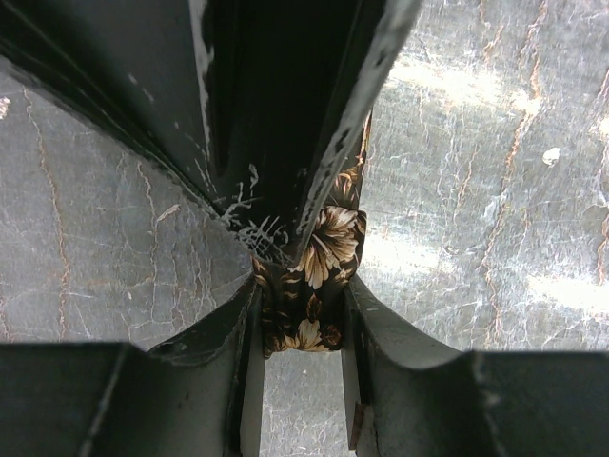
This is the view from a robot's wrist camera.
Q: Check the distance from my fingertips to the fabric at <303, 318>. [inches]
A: roughly 1.2 inches
